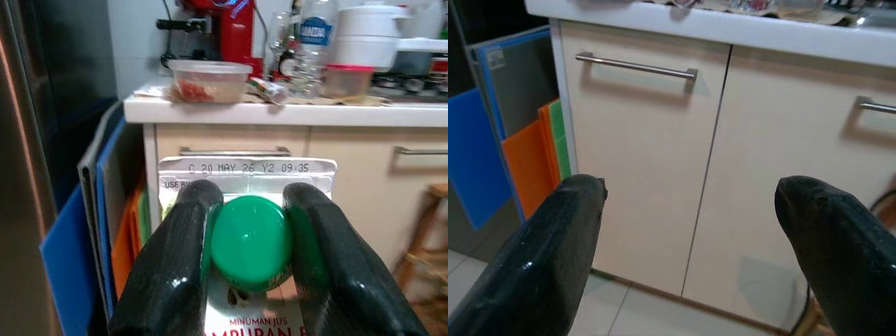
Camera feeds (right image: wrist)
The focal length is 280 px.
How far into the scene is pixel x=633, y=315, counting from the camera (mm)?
It's about 822 millimeters away.
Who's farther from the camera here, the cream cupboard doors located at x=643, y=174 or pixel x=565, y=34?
The cream cupboard doors located at x=643, y=174, by depth.
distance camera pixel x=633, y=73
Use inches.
That's 18.1 inches.
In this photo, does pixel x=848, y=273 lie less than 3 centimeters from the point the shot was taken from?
Nope
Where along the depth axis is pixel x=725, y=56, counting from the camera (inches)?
It's 16.1 inches away.
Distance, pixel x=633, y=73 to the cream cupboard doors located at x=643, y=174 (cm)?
My estimate is 20.2 centimeters.
